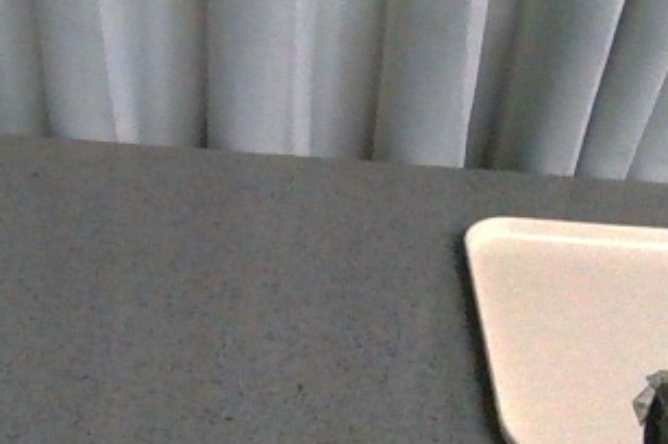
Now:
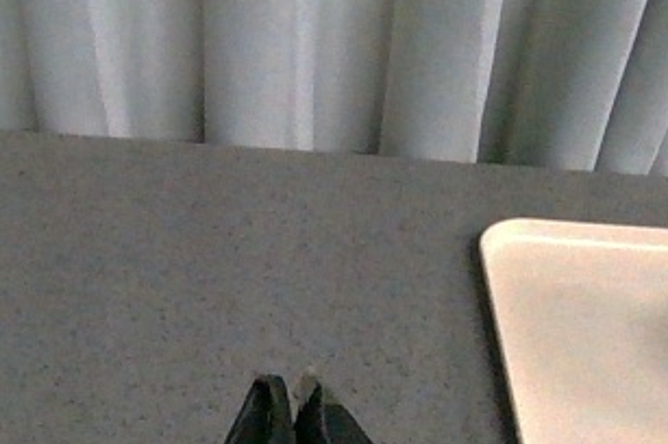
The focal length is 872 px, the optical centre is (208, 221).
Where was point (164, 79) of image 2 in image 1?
[169, 87]
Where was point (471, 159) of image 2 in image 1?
[458, 165]
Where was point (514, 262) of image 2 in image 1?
[496, 256]
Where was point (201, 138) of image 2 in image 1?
[204, 144]
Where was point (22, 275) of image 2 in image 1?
[38, 265]
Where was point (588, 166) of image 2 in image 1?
[568, 171]
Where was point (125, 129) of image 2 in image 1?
[133, 136]
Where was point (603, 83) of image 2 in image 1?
[582, 91]
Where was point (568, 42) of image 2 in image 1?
[549, 53]
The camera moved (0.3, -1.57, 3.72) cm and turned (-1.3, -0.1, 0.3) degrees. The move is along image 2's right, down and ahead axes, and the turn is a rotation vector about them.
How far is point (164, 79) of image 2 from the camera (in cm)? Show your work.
Match in image 1: (169, 87)
Lens distortion: small
Without the rotation = (169, 87) rotated by (1.3, 0.1, -0.3) degrees = (170, 67)
Disparity in y = 67 - 79 = -12 px
Pixels from centre = 67 - 221 = -154 px
Depth = (focal length * move down - pixels from centre * move ahead) / disparity = (872 * (-1.57) - (-154) * 3.72) / (-12) = (-1369.04 - (-572.88)) / (-12) = -796.16 / (-12) = 66.3 cm
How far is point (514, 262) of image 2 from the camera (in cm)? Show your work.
Match in image 1: (496, 256)
Lens distortion: small
Without the rotation = (496, 256) rotated by (1.3, 0.1, -0.3) degrees = (498, 235)
Disparity in y = 235 - 262 = -27 px
Pixels from centre = 235 - 221 = 14 px
Depth = (focal length * move down - pixels from centre * move ahead) / disparity = (872 * (-1.57) - 14 * 3.72) / (-27) = (-1369.04 - 52.08) / (-27) = -1421.12 / (-27) = 52.6 cm
